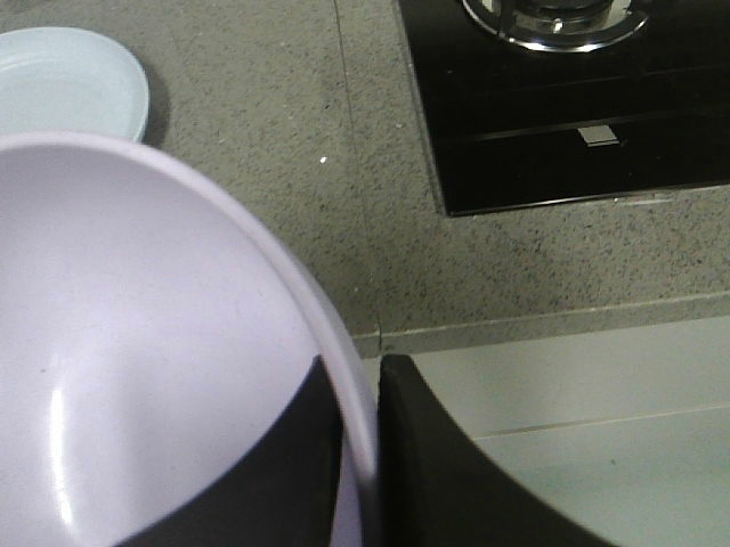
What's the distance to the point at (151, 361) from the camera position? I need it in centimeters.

That's 16.2 cm.

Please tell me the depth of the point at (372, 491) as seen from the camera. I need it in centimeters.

Looks like 9.5 cm.

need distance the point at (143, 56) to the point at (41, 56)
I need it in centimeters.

Approximately 8.3 cm.

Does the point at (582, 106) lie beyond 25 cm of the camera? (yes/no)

yes

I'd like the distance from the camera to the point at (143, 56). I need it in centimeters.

Approximately 51.7 cm.

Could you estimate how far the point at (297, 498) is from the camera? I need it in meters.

0.068 m.

